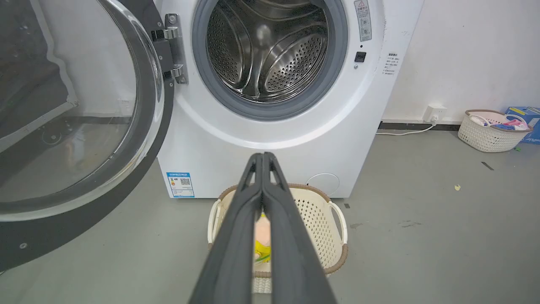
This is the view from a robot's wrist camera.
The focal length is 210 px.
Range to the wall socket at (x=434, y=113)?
Approximately 1111 millimeters.
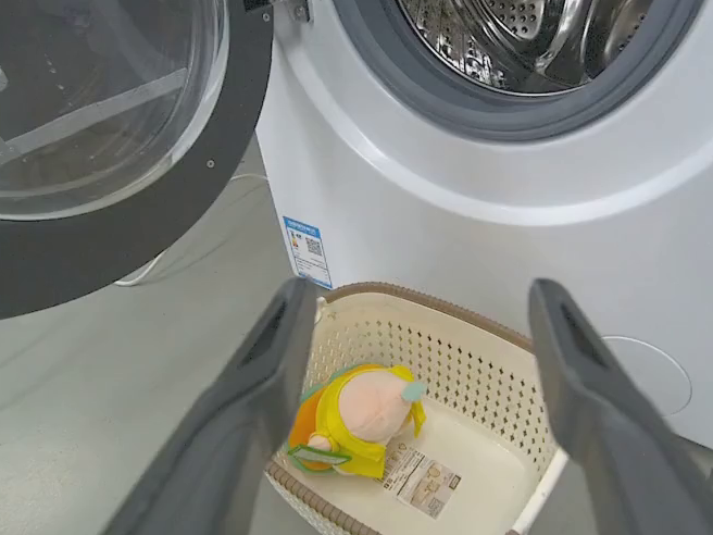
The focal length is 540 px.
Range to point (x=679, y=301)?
Approximately 447 millimeters.
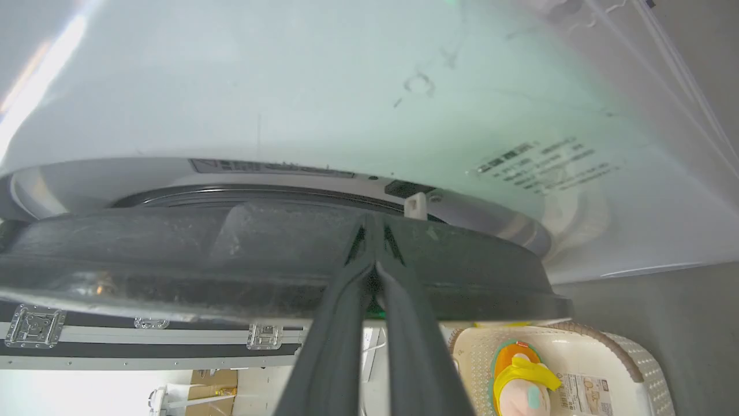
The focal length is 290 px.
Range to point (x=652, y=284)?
Approximately 395 millimeters.
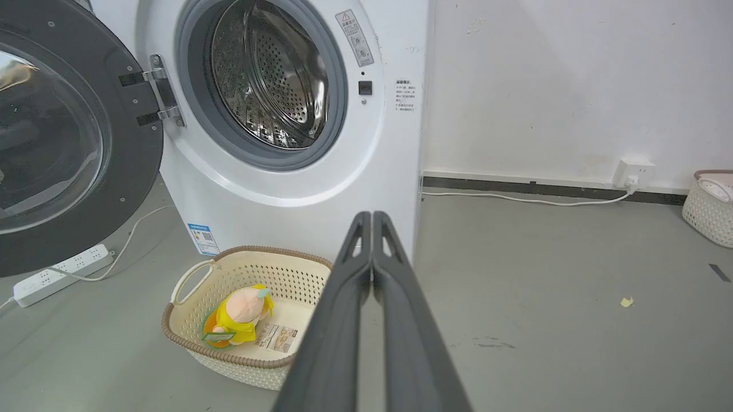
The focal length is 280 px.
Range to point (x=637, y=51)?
Approximately 746 millimeters.
